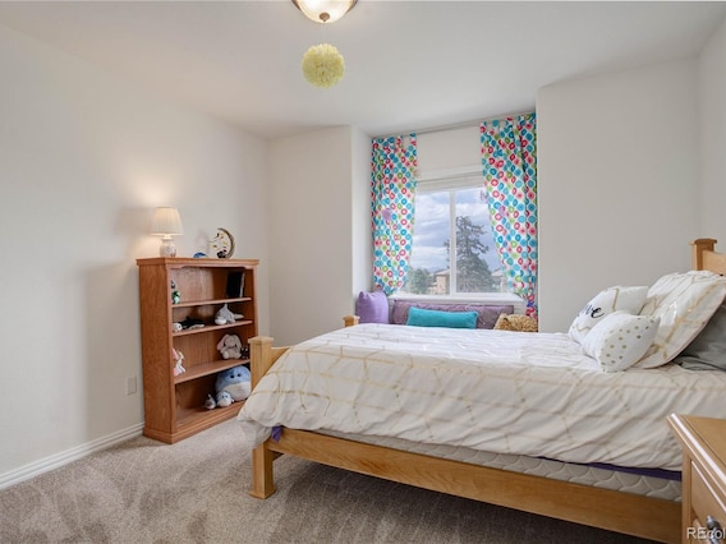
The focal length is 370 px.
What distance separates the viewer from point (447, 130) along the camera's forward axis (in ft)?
12.3

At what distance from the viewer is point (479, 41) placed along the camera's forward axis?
7.60ft

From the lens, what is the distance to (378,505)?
1.82 meters

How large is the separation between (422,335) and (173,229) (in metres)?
1.96

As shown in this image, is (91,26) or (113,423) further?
(113,423)

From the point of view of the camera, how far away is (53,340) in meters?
2.26

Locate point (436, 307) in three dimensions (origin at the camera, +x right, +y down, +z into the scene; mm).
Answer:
(734, 349, 3687)

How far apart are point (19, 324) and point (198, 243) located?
1.38 meters

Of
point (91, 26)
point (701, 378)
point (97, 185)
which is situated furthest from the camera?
point (97, 185)

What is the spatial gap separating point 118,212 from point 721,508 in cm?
325

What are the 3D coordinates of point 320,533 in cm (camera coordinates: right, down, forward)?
(-19, 114, 161)

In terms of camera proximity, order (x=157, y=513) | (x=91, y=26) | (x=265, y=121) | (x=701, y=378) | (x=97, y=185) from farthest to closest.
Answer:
(x=265, y=121), (x=97, y=185), (x=91, y=26), (x=157, y=513), (x=701, y=378)

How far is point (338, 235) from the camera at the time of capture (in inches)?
148

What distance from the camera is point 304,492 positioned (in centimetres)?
191

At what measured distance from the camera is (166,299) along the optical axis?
8.45ft

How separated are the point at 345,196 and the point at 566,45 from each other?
212 cm

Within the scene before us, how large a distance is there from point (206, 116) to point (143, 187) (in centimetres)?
96

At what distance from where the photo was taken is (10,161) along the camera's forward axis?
210 cm

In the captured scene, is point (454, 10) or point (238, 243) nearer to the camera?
point (454, 10)

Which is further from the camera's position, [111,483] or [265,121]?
[265,121]

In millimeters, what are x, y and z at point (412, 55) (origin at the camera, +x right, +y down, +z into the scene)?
(328, -1445, 2459)

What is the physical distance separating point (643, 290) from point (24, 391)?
3434 millimetres

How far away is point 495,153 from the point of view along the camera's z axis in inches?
138
